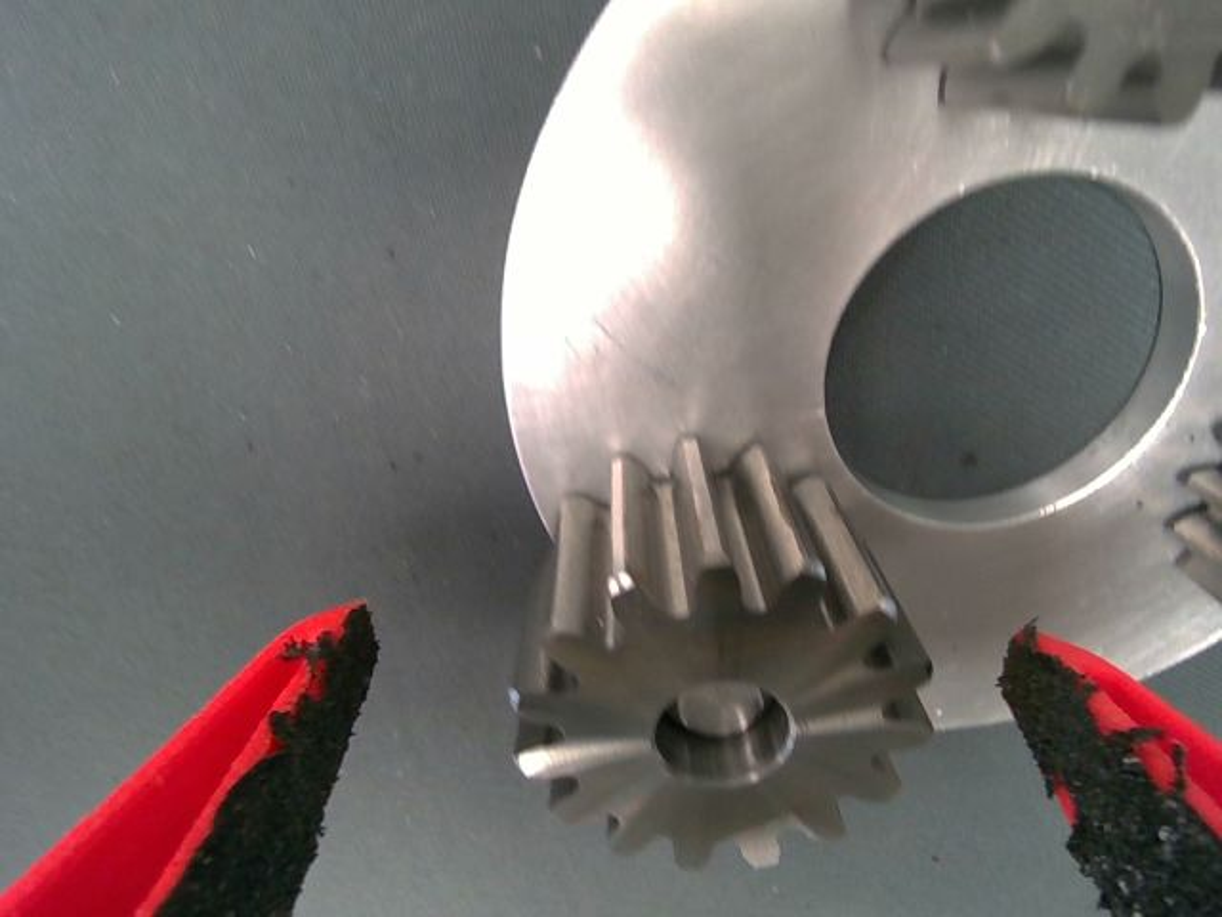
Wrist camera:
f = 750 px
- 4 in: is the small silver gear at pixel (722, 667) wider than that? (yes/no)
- No
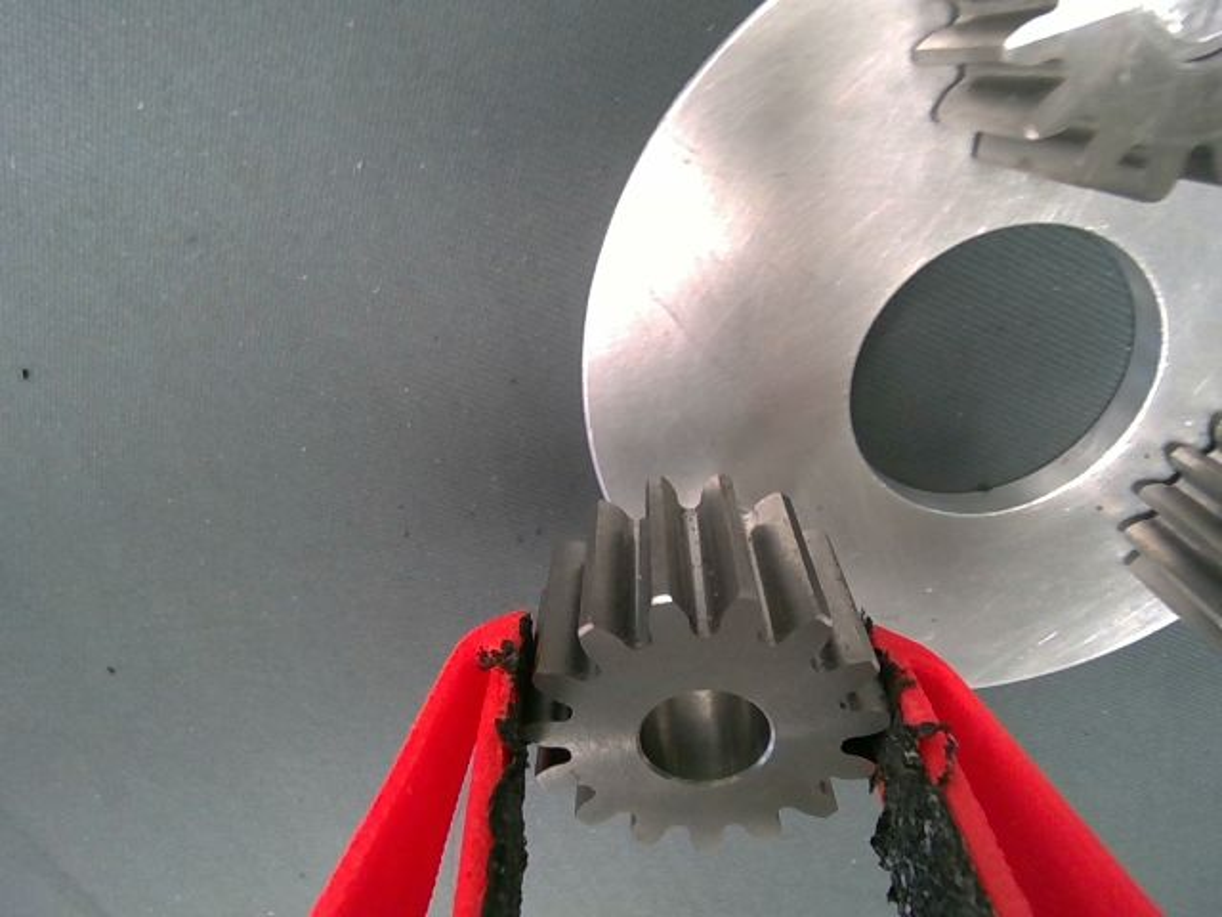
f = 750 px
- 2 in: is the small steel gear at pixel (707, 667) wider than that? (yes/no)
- No
